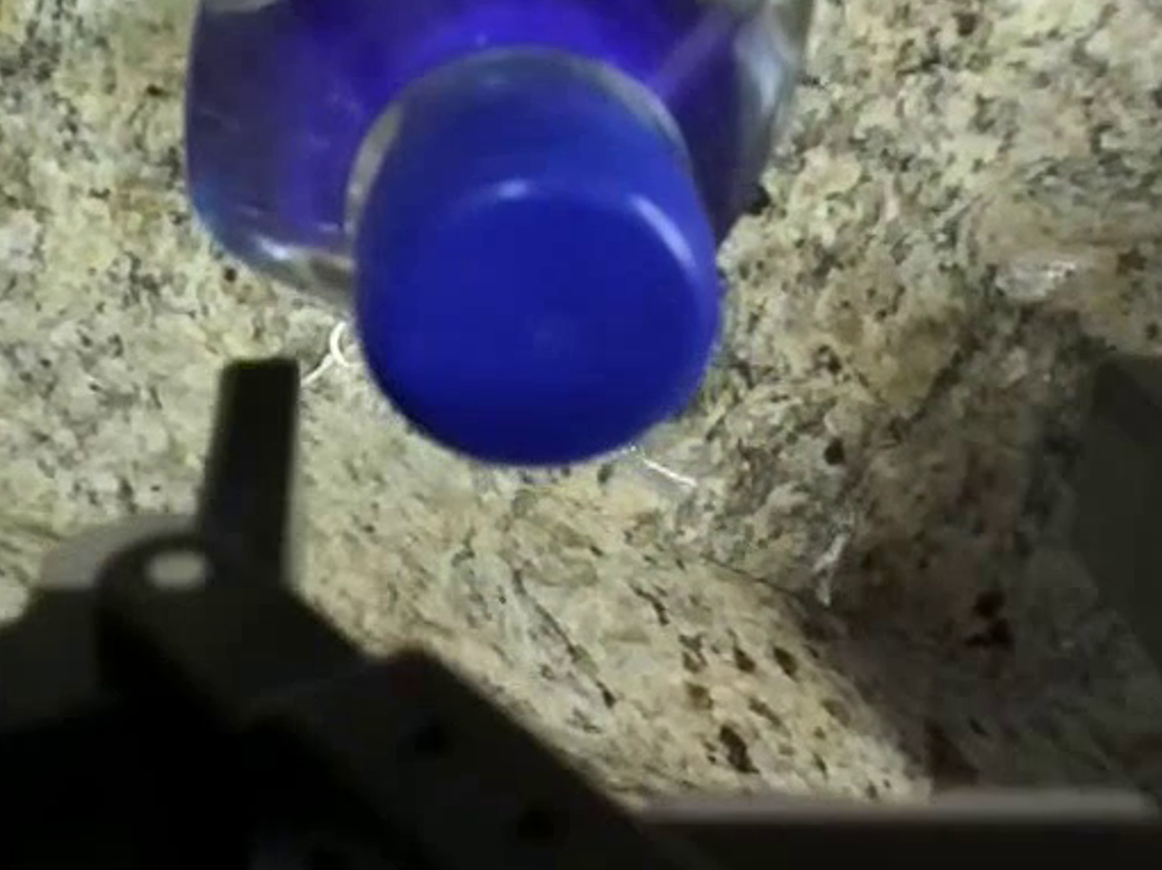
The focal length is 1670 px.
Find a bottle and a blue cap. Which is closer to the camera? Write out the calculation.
Bottle: pixel (504, 12), depth: about 15.4 cm
Blue cap: pixel (534, 228), depth: about 13.0 cm
Depths: 13.0 < 15.4
Answer: blue cap
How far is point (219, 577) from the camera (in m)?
0.118
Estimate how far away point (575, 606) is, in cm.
33.0
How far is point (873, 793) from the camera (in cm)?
32.6
